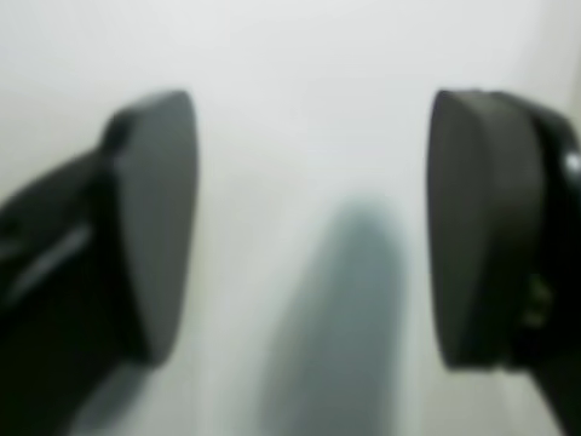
Looking at this photo, what's the depth of point column 85, row 67? Answer in millimeters. Format: JSON

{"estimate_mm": 115}

Say the depth of point column 33, row 4. Answer in millimeters. Format: JSON

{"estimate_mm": 113}

Need depth of point column 16, row 177 from the camera. Answer in millimeters. Format: JSON

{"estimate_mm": 111}

Say the depth of point column 286, row 302. Answer in millimeters. Format: JSON

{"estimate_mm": 123}

